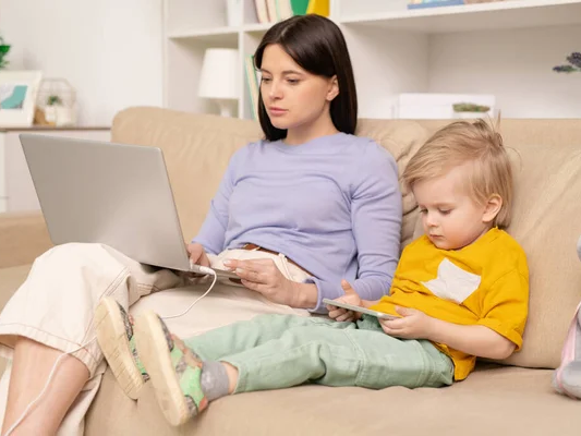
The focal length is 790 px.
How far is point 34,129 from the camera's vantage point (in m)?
2.96

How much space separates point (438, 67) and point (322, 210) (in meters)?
1.13

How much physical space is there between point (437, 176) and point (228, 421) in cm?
56

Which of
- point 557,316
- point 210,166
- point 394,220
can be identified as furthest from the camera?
point 210,166

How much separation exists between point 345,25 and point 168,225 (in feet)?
4.03

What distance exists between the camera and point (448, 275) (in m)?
1.33

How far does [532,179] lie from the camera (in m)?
1.42

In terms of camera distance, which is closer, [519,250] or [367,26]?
[519,250]

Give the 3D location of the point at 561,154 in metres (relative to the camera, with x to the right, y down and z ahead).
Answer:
(0.49, -0.11, 1.42)

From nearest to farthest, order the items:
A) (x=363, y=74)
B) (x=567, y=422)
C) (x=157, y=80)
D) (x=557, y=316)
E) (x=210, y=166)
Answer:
(x=567, y=422) < (x=557, y=316) < (x=210, y=166) < (x=363, y=74) < (x=157, y=80)

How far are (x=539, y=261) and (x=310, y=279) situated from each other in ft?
1.36

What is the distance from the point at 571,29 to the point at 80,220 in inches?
59.2

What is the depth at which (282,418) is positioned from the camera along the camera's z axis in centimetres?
104

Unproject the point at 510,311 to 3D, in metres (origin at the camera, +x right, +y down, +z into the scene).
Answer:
(0.35, 0.15, 1.25)

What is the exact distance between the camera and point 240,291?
1512mm

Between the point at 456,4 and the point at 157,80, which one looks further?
the point at 157,80

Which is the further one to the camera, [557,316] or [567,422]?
[557,316]

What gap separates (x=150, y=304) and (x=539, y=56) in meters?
1.45

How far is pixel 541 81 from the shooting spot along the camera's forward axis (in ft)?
7.55

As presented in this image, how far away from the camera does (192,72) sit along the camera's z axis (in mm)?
2970

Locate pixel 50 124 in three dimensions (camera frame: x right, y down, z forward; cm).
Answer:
(-97, -38, 319)

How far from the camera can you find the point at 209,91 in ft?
8.99

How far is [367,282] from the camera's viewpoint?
1.47 metres
